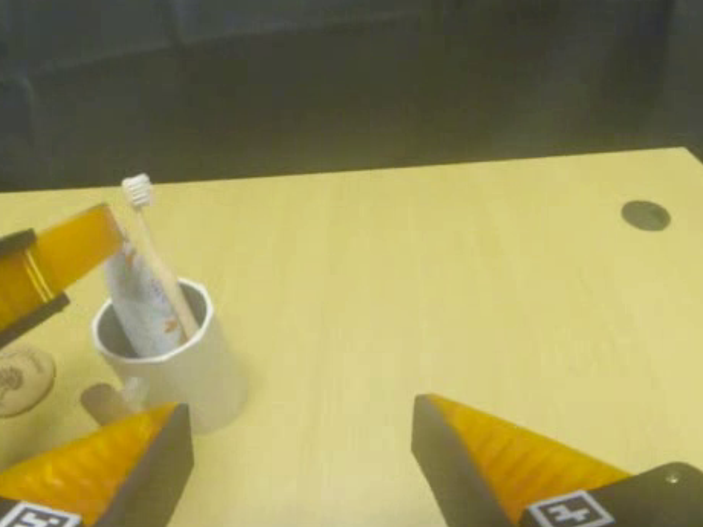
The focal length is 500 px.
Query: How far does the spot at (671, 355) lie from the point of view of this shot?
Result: Measured from the camera, the spot at (671, 355) is 32.2 centimetres away.
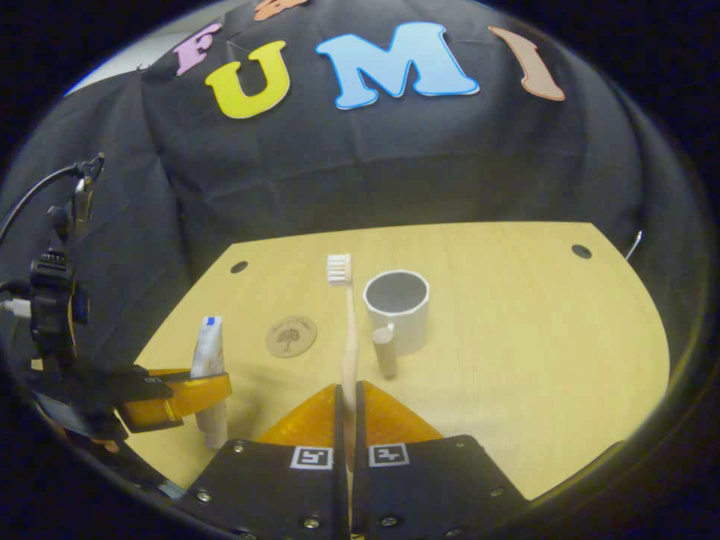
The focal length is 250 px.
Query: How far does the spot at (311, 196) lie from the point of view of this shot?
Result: Measured from the camera, the spot at (311, 196) is 68.4 centimetres away.
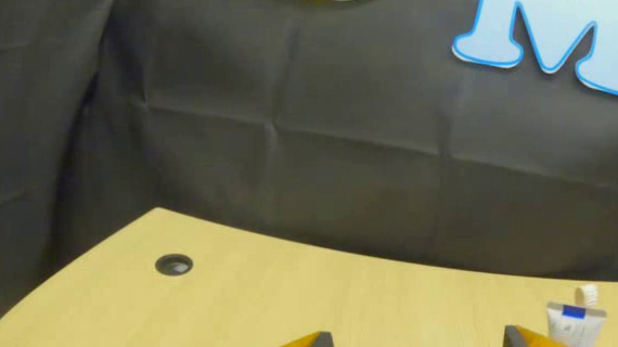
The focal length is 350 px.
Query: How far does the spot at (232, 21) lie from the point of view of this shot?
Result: Measured from the camera, the spot at (232, 21) is 72.9 centimetres away.
